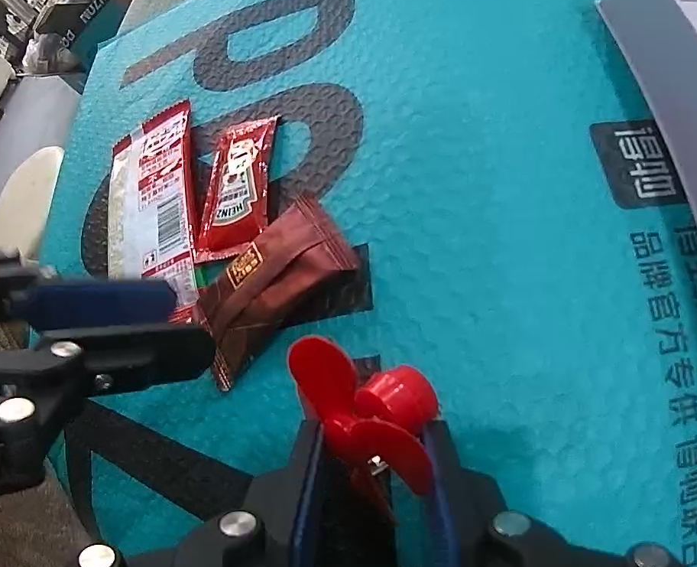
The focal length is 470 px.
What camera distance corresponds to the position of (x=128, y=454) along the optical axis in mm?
176

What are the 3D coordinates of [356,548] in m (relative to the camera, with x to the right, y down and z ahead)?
(0.002, 0.080, 0.126)

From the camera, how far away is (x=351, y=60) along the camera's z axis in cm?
20.9

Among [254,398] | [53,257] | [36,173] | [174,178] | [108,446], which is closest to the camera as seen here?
[254,398]

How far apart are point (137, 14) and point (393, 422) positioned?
41.1 cm

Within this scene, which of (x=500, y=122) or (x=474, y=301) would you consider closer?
(x=474, y=301)

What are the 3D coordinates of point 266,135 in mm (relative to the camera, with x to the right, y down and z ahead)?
(-38, -67, 204)

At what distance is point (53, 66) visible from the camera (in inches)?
34.53

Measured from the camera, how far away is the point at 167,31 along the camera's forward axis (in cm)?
29.1

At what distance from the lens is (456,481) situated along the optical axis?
0.090 m

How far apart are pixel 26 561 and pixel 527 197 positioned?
0.245 meters

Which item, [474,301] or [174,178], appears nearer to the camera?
[474,301]

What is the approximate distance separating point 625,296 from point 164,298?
15.8 cm

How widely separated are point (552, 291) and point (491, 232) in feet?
0.096

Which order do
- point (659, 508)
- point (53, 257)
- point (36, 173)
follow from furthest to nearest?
1. point (36, 173)
2. point (53, 257)
3. point (659, 508)

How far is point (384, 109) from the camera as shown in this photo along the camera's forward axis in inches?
7.47

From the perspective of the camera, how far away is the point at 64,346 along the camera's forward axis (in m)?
0.101

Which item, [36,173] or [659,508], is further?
[36,173]

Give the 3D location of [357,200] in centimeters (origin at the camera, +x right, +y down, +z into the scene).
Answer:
(0.3, -3.1, 17.6)

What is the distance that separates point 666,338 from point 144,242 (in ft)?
0.704

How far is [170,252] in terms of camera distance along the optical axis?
0.197 m

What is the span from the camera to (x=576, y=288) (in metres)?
0.139

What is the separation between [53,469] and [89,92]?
0.875 feet
